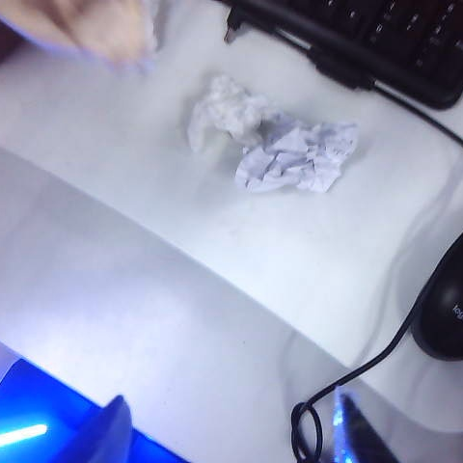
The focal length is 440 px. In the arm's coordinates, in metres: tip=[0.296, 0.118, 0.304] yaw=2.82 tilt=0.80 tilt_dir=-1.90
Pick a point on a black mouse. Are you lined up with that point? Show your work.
Black mouse: pixel (451, 306)
Going straight down, the gripper lands at: (262, 358)
Offset right in the image ≈ 0.122 m
Offset up in the image ≈ 0.038 m
Image right, in the arm's axes = (cos(yaw), sin(yaw)) = (cos(2.82), sin(2.82)) = (-0.949, 0.316)
Image up, in the arm's axes = (-sin(yaw), cos(yaw)) = (-0.316, -0.949)
Move = offset right * image right + offset up * image up = 0.122 * (-0.949, 0.316) + 0.038 * (-0.316, -0.949) = (-0.128, 0.002) m
Goal = tip + move = (0.296, 0.118) + (-0.128, 0.002) = (0.168, 0.120) m
Distance to move = sqrt((-0.128)^2 + 0.002^2) = 0.128 m
Lined up (within 0.02 m)? 0.128 >= 0.02, so no
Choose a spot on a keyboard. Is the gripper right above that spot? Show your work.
Keyboard: pixel (423, 47)
Going straight down, the gripper lands at: (262, 358)
Offset right in the image ≈ 0.116 m
Offset up in the image ≈ 0.227 m
Image right, in the arm's axes = (cos(yaw), sin(yaw)) = (cos(2.82), sin(2.82)) = (-0.949, 0.316)
Image up, in the arm's axes = (-sin(yaw), cos(yaw)) = (-0.316, -0.949)
Move = offset right * image right + offset up * image up = 0.116 * (-0.949, 0.316) + 0.227 * (-0.316, -0.949) = (-0.182, -0.179) m
Goal = tip + move = (0.296, 0.118) + (-0.182, -0.179) = (0.114, -0.061) m
Distance to move = sqrt((-0.182)^2 + (-0.179)^2) = 0.255 m
Lined up (within 0.02 m)? 0.255 >= 0.02, so no
